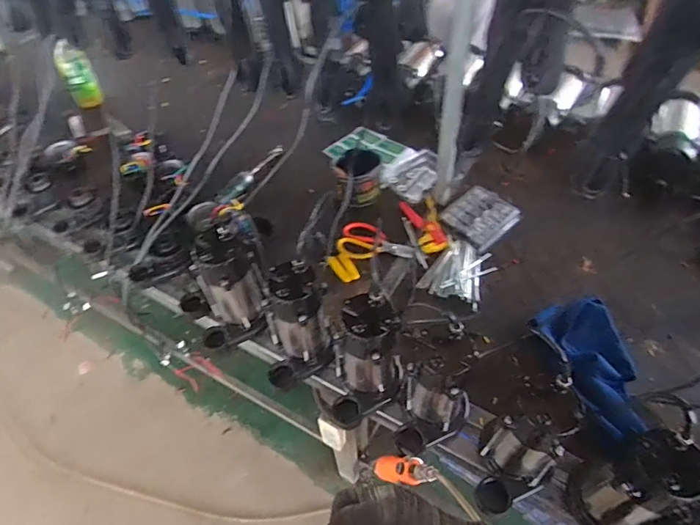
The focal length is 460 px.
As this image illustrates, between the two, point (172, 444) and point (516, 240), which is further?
point (172, 444)

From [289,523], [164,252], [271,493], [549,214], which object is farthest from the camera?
[271,493]

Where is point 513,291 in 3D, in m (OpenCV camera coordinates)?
(0.363, 0.064, 1.016)

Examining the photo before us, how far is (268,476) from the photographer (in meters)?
1.591

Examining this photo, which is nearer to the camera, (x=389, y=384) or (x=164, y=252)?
(x=389, y=384)

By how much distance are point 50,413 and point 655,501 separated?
1.819 m

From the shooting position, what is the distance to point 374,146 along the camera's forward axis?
1.369 m

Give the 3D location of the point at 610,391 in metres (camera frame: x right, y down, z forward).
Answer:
(0.463, 0.230, 0.814)

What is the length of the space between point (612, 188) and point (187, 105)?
1.310 meters

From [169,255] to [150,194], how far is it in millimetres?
183

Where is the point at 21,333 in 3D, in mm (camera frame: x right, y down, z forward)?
(-1315, 286, 1839)

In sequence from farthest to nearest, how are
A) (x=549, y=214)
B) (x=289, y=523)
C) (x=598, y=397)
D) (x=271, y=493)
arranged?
(x=271, y=493) → (x=289, y=523) → (x=549, y=214) → (x=598, y=397)

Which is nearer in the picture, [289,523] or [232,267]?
[232,267]

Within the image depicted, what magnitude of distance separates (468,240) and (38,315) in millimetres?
1782

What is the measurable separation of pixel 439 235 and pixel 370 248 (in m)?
0.168

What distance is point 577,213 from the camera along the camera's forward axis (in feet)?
3.666

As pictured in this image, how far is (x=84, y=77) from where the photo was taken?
4.839ft

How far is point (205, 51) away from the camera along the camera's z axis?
0.972m

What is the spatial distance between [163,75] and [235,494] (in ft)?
4.775

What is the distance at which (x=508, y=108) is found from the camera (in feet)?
4.411

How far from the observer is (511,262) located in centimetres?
105.5

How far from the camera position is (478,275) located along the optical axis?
1.045 metres

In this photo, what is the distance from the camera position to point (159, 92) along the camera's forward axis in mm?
1500
